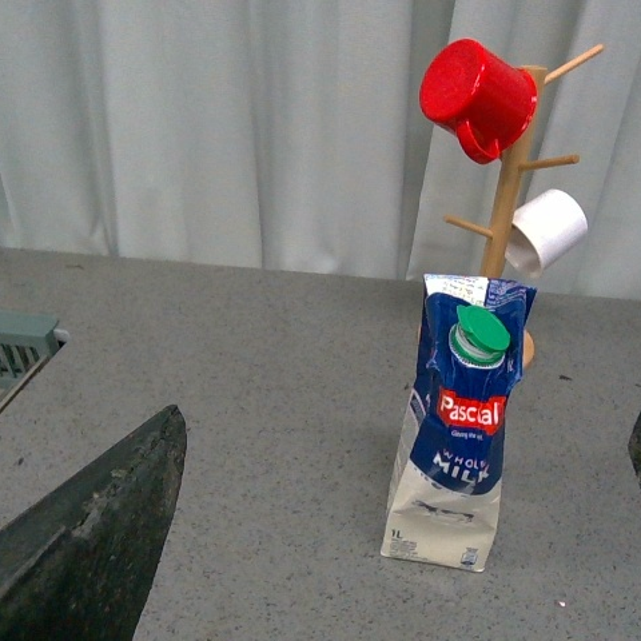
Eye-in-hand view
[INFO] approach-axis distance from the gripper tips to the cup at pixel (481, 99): 353 millimetres
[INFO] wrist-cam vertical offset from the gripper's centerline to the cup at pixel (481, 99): up 17 millimetres
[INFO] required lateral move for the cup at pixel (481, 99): right
